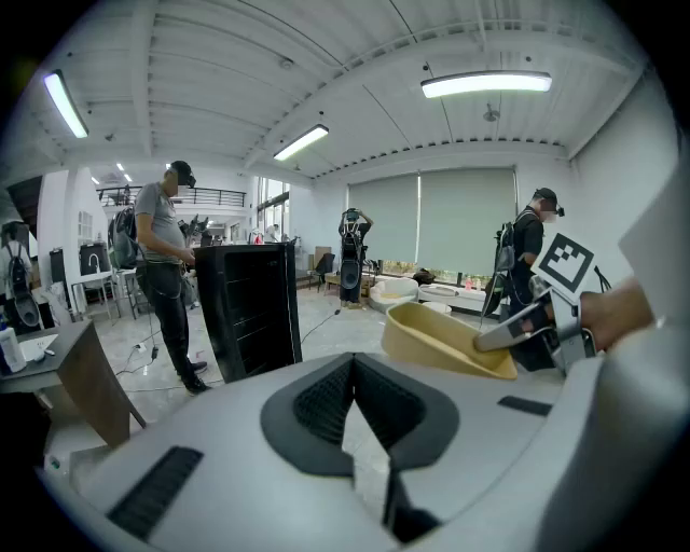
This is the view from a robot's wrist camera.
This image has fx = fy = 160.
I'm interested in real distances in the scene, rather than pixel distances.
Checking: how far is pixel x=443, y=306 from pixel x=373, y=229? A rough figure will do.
about 220 cm
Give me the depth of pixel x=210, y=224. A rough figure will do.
about 557 cm
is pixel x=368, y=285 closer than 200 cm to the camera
no
